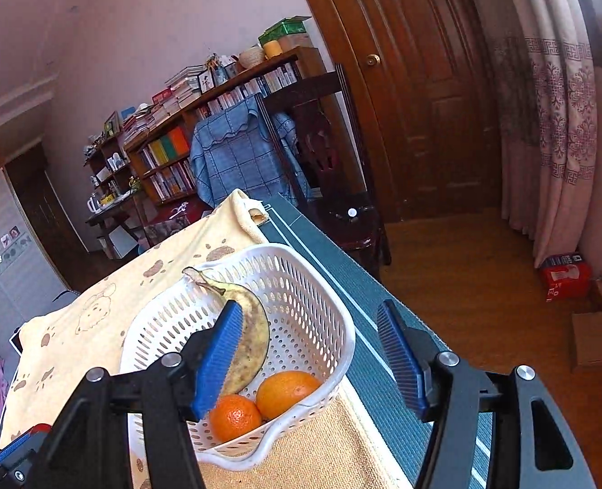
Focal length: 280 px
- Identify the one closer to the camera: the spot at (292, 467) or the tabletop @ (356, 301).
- The spot at (292, 467).
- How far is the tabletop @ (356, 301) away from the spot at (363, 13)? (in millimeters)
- I get 1401 mm.
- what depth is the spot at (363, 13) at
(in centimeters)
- It's about 97.2 cm away.
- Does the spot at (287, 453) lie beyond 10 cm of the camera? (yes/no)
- yes
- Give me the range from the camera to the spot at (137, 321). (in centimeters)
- About 20.9 cm.
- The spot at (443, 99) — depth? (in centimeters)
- 109.4 cm, roughly.
